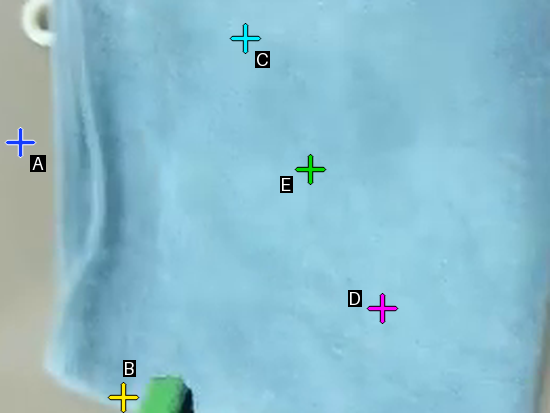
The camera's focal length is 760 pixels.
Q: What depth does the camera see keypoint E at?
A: 0.26 meters
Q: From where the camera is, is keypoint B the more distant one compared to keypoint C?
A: Yes
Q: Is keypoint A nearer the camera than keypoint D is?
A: No
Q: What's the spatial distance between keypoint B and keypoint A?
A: 0.11 meters
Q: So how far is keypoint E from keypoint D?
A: 0.05 meters
